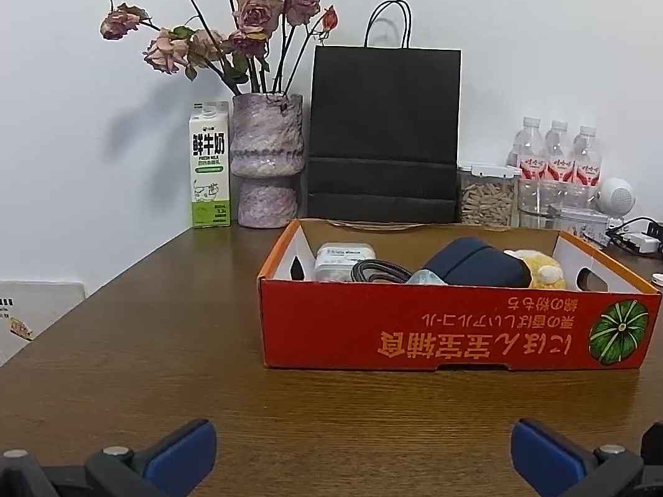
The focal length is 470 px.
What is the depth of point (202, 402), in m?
0.305
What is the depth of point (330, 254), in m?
0.489
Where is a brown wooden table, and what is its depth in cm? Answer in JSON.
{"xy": [181, 364], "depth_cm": 35.1}
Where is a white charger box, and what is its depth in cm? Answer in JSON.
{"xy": [338, 260], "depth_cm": 47.3}
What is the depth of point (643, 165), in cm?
83.9
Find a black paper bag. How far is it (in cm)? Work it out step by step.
Location: (385, 134)
Edges: (309, 130), (458, 137)
Apparent span = √((458 - 309)² + (137 - 130)²) = 149 px
Physical span ≈ 25.1 cm
Depth = focal length · physical span / apparent span = 470 · 25.1 / 149 = 79.2 cm
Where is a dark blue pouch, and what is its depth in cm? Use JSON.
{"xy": [476, 263], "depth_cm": 38.8}
